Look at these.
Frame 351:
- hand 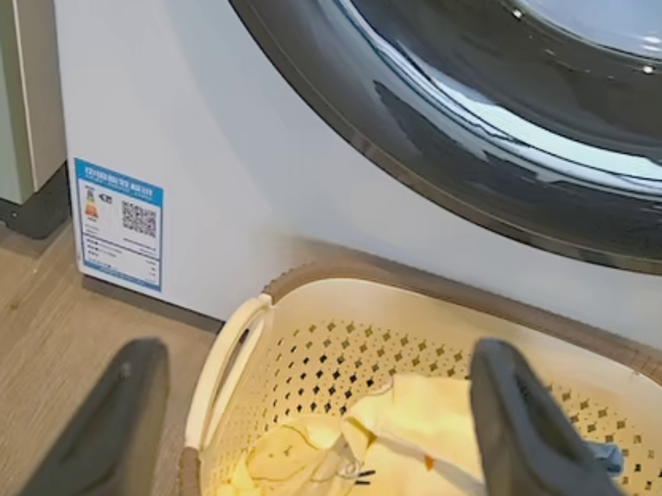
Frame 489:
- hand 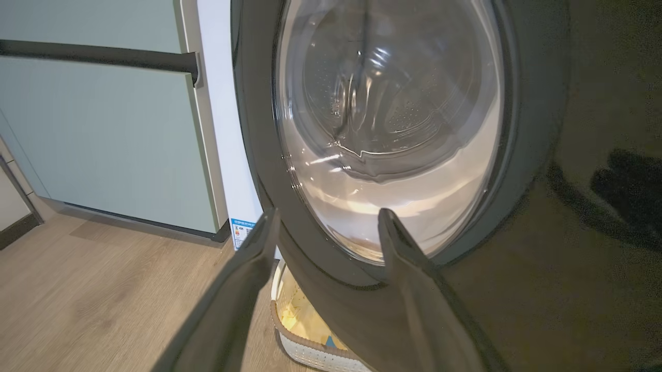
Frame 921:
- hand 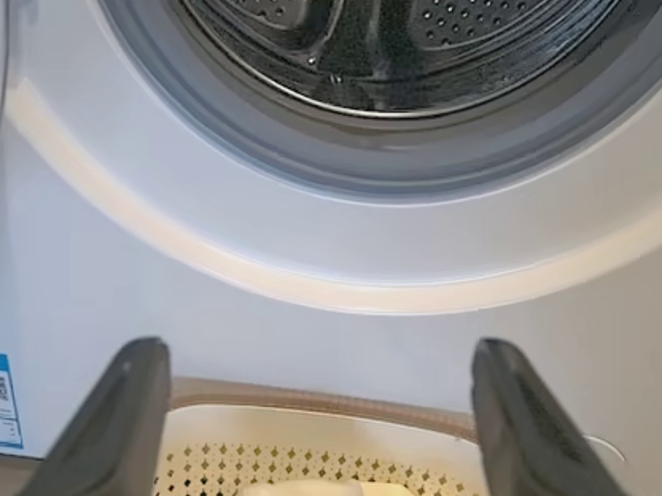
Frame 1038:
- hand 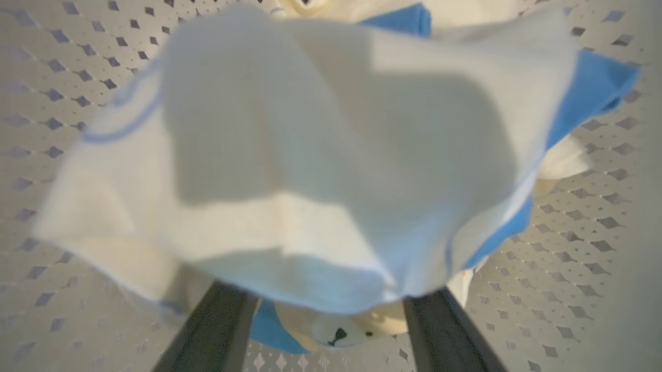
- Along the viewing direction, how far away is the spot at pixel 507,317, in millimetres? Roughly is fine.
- 258 millimeters
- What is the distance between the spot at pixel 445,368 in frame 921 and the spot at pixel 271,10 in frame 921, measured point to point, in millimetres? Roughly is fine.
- 261 millimeters
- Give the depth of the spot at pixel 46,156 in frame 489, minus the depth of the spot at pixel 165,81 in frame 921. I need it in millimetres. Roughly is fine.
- 141 millimeters
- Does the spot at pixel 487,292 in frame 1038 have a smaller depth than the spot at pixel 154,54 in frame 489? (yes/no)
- yes
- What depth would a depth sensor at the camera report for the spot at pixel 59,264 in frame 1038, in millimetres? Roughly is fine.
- 178 millimeters
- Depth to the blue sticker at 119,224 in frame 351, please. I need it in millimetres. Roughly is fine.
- 569 millimeters
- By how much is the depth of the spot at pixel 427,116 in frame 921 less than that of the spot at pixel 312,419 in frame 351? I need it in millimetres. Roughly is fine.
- 91 millimeters
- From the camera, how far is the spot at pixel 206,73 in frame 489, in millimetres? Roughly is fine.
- 434 millimeters
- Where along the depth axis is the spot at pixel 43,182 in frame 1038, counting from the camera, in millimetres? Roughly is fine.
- 160 millimeters
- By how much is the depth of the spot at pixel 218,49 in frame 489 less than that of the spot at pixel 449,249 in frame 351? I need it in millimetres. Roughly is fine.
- 104 millimeters
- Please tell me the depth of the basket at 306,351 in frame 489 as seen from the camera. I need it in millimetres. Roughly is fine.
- 413 millimeters
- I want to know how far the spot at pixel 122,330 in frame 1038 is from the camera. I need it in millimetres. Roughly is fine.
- 195 millimeters
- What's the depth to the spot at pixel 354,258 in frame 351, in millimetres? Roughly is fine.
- 518 millimeters
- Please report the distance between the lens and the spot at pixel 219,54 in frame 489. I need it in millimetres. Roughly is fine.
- 390 millimeters
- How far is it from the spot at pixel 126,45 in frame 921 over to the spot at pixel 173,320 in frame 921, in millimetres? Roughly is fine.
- 186 millimeters
